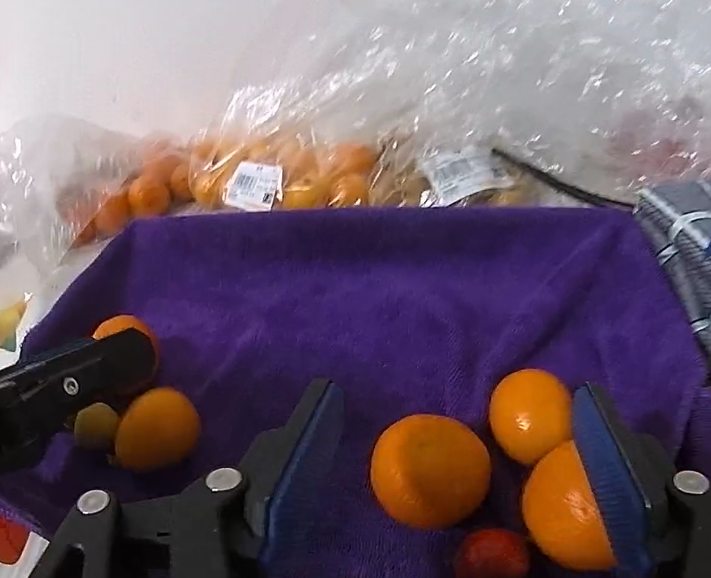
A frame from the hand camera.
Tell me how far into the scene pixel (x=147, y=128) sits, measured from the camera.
Its depth is about 46.8 cm.

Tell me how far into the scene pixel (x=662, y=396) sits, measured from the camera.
Its depth is about 14.1 cm.

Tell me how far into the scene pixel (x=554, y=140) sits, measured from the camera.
Its depth is about 28.3 cm.

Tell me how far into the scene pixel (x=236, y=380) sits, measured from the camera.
Its depth is about 22.2 cm.

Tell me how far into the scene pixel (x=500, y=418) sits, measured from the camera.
Its depth is about 15.7 cm.

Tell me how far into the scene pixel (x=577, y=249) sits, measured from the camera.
Its depth is about 21.8 cm.

